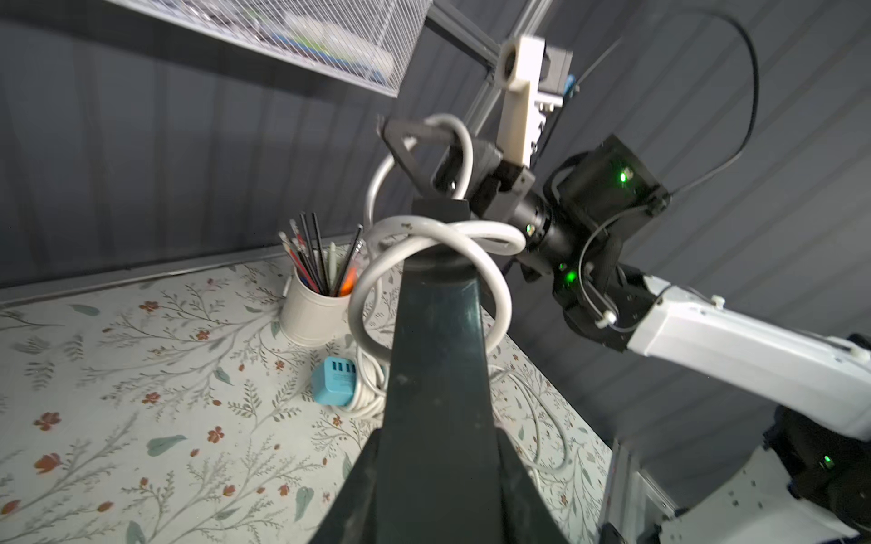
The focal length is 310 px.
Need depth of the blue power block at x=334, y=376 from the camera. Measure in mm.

404 mm.

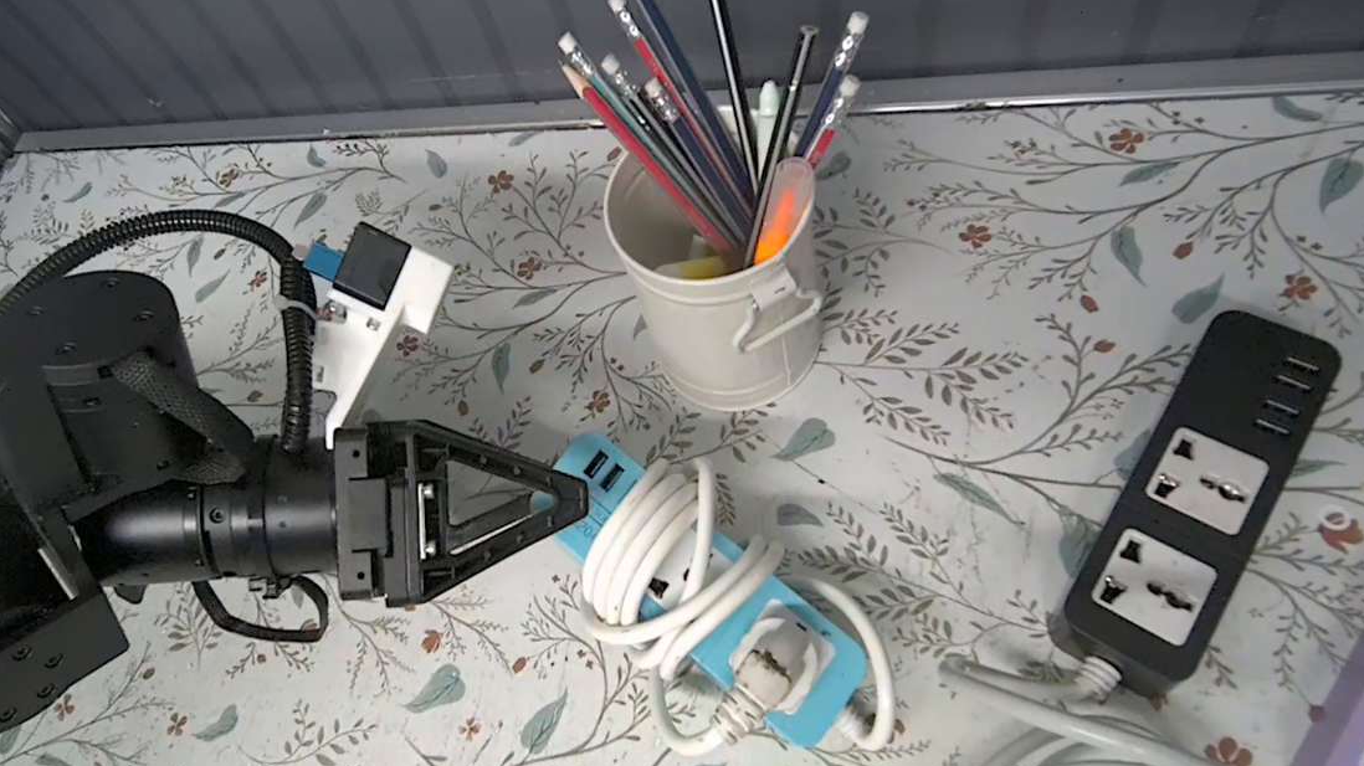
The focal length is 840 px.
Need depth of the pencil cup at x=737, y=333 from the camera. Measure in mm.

378 mm.

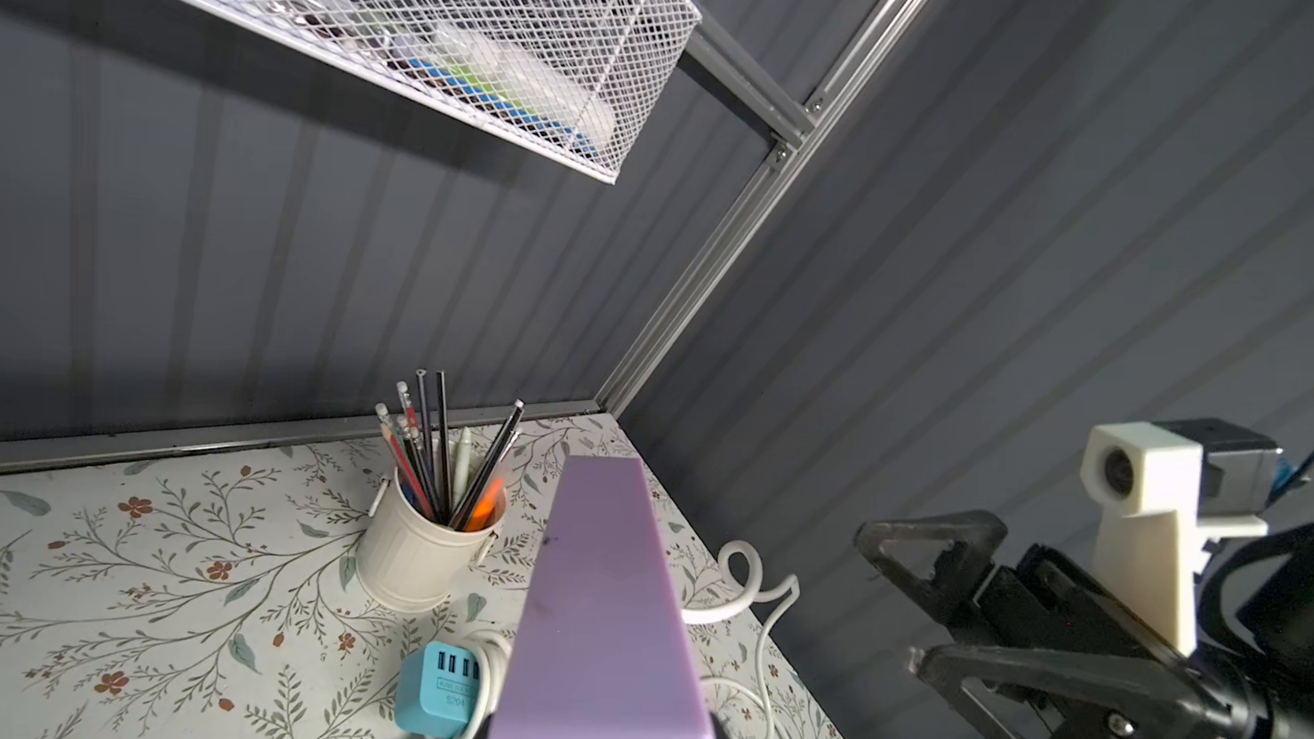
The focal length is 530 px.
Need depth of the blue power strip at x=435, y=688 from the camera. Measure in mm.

369 mm.

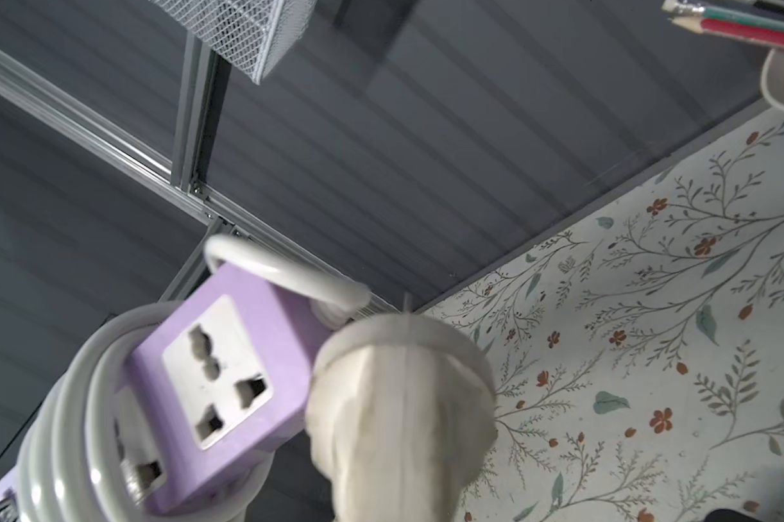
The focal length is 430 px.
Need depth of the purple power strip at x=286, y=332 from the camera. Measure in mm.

120 mm.

